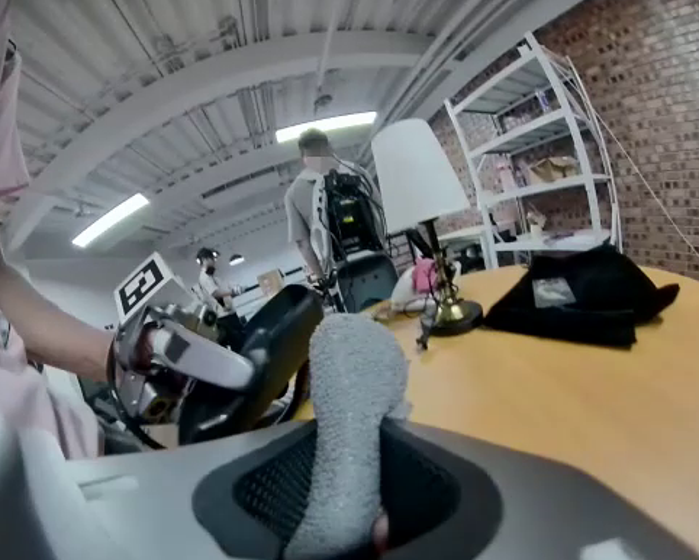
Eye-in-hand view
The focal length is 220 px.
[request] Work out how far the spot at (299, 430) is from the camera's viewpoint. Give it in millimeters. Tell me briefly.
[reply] Its depth is about 80 mm.
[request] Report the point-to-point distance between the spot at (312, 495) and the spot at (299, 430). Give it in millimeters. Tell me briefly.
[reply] Somewhere around 34 mm.
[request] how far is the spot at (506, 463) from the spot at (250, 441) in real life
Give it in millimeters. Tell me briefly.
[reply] Roughly 92 mm.
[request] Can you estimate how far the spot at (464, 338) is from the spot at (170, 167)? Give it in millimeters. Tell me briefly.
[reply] Best guess: 3836 mm.
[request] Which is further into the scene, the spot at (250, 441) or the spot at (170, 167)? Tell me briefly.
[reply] The spot at (170, 167) is the farther one.
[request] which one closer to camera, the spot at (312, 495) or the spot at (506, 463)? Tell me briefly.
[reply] Going with the spot at (506, 463).
